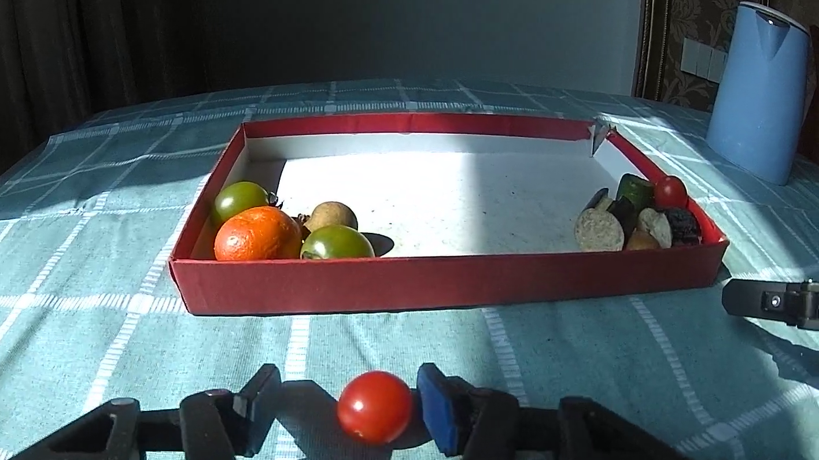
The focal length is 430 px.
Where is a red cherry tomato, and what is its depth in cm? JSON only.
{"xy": [375, 404], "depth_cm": 13.9}
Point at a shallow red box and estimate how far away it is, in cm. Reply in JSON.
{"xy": [433, 180], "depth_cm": 30.6}
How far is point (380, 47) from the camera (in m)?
1.06
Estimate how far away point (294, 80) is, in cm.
116.4
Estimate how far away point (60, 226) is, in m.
0.28
